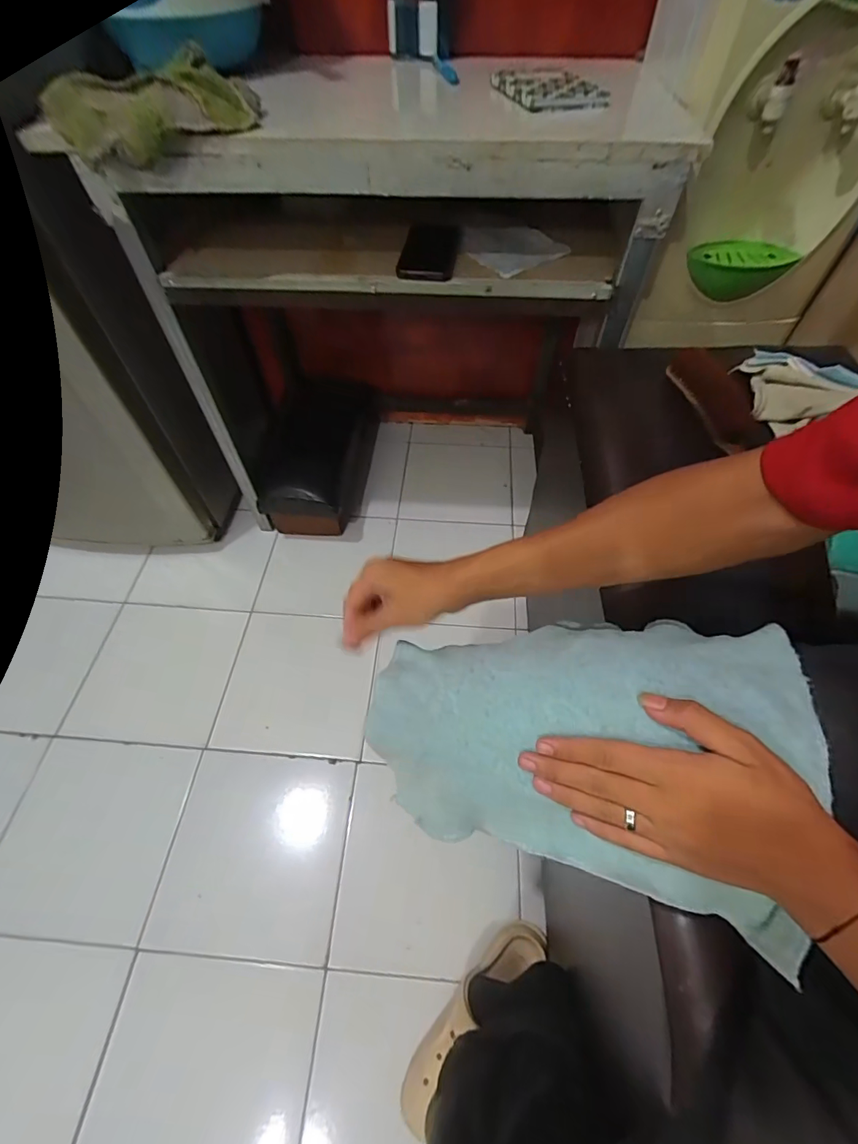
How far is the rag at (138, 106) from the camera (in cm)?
53.0
